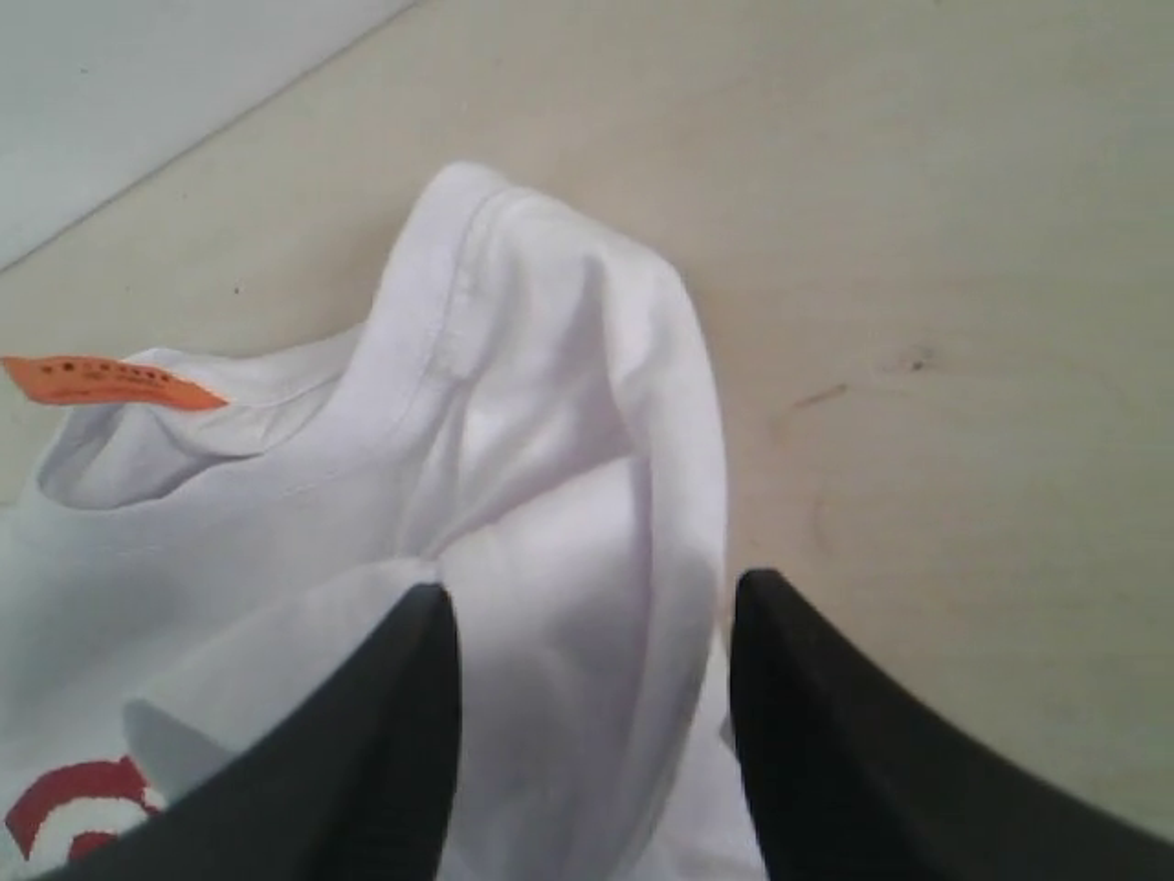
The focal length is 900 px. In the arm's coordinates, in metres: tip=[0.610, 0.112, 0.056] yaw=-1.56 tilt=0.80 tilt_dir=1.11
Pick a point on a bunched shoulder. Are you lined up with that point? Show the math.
Bunched shoulder: at (569, 423)
Spot straight below the gripper: (782, 596)
Offset right in the image ≈ -0.035 m
Offset up in the image ≈ 0.028 m
Image right, in the arm's axes = (cos(yaw), sin(yaw)) = (cos(-1.56), sin(-1.56)) = (0.011, -1.000)
Image up, in the arm's axes = (-sin(yaw), cos(yaw)) = (1.000, 0.011)
Move = offset right · image right + offset up · image up = -0.035 · (0.011, -1.000) + 0.028 · (1.000, 0.011) = (0.028, 0.035) m
Goal = tip + move = (0.610, 0.112) + (0.028, 0.035) = (0.638, 0.147) m
Distance to move = √(0.028² + 0.035²) = 0.045 m
Lined up (within 0.02 m)? 0.045 ≥ 0.02, so no
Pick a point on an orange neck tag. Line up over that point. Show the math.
Orange neck tag: at (110, 382)
Spot straight below the gripper: (782, 596)
Offset right in the image ≈ -0.147 m
Offset up in the image ≈ 0.034 m
Image right, in the arm's axes = (cos(yaw), sin(yaw)) = (cos(-1.56), sin(-1.56)) = (0.011, -1.000)
Image up, in the arm's axes = (-sin(yaw), cos(yaw)) = (1.000, 0.011)
Move = offset right · image right + offset up · image up = -0.147 · (0.011, -1.000) + 0.034 · (1.000, 0.011) = (0.032, 0.147) m
Goal = tip + move = (0.610, 0.112) + (0.032, 0.147) = (0.642, 0.259) m
Distance to move = √(0.032² + 0.147²) = 0.150 m
Lined up to begin with (within 0.02 m)? 0.150 ≥ 0.02, so no
